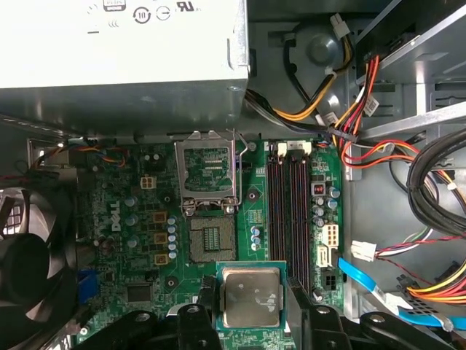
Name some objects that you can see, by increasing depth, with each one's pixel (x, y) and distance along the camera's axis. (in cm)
- black cooling fan: [38, 285], 16.4 cm
- black cable bundle: [423, 205], 22.4 cm
- white cable connector: [330, 232], 24.8 cm
- white cable connector: [341, 28], 24.9 cm
- white cable connector: [322, 258], 25.3 cm
- green motherboard: [151, 257], 25.5 cm
- white cable connector: [365, 251], 25.5 cm

